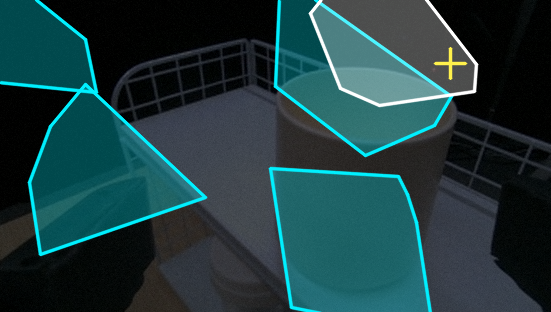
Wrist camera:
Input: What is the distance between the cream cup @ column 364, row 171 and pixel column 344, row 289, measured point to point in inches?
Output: 3.0
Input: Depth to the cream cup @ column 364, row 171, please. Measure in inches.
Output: 5.4
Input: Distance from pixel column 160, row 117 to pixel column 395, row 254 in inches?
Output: 10.4
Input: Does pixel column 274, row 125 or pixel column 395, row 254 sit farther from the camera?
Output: pixel column 274, row 125
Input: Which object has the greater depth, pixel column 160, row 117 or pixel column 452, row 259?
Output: pixel column 160, row 117
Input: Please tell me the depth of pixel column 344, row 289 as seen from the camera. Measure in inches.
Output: 7.1
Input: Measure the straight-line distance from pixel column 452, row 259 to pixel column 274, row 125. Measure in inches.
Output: 7.4
